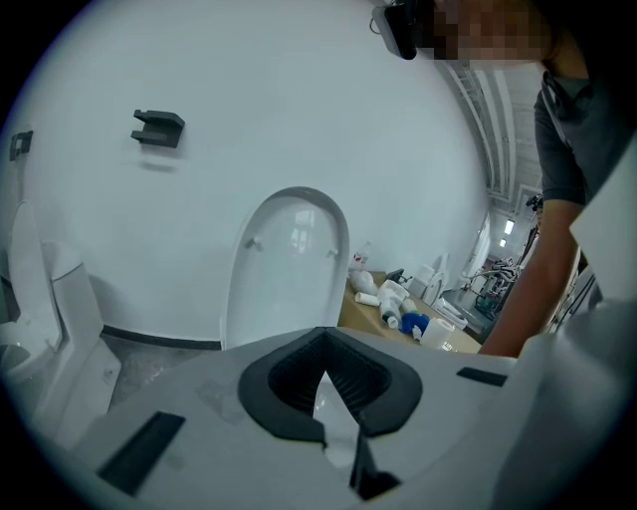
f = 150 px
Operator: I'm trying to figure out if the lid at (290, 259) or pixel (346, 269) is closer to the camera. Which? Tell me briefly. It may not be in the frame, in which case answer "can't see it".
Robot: Going with the lid at (290, 259).
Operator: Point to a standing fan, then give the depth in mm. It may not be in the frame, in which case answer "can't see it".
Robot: can't see it
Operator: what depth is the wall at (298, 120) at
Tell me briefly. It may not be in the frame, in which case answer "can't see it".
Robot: Maybe 454 mm.
